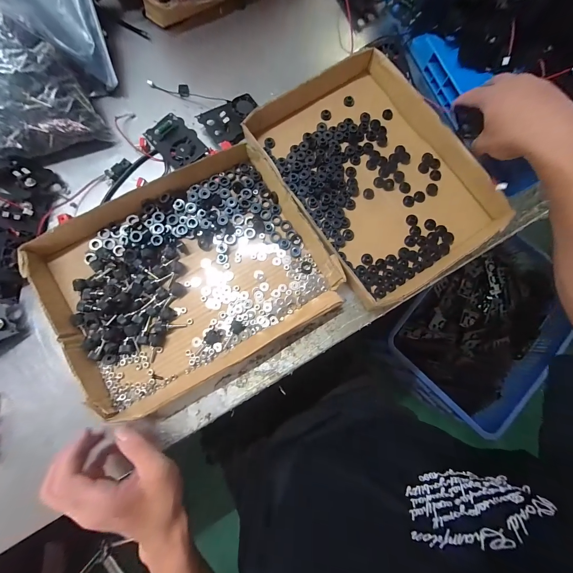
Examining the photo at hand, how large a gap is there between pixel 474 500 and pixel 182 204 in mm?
417

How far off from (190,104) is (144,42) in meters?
0.133

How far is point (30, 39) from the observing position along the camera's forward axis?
30.6 cm

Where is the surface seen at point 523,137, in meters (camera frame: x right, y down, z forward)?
(0.249, -0.157, 0.274)

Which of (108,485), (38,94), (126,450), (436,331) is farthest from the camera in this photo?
(436,331)

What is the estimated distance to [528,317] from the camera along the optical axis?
35.26 inches

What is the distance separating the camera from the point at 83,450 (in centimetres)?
25.0

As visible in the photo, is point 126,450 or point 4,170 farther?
point 4,170

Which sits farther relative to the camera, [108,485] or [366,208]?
[366,208]

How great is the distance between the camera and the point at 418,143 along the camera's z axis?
0.380m

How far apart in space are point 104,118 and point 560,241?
615 mm

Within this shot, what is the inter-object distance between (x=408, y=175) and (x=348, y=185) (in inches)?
3.50

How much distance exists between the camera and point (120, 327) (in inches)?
12.33

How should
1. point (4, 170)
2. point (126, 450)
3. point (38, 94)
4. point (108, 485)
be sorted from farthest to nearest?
point (4, 170) > point (38, 94) > point (126, 450) > point (108, 485)

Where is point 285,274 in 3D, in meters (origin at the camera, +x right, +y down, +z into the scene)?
(-0.002, -0.015, 0.346)

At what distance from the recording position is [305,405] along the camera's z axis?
0.463 metres

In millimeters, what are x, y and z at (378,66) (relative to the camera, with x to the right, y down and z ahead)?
(134, -322, 382)

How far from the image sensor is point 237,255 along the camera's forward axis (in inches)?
13.78

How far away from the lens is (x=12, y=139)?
1.069 ft

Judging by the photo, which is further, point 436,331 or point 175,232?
point 436,331

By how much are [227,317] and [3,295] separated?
0.280 m

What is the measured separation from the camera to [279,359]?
331mm

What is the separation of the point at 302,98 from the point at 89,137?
30.0 cm
